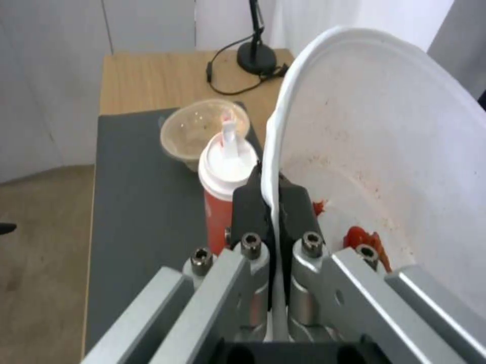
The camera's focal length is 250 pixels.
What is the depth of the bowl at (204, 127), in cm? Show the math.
Actual size ≈ 20.3 cm
Edges: (167, 154), (237, 105)
Apparent size = √((237 − 167)² + (154 − 105)²) = 85 px
Distance = focal length × actual size / apparent size = 250 × 20.3 / 85 = 59.7 cm
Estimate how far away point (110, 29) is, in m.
1.129
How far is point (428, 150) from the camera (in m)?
0.189
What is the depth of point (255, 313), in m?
0.091
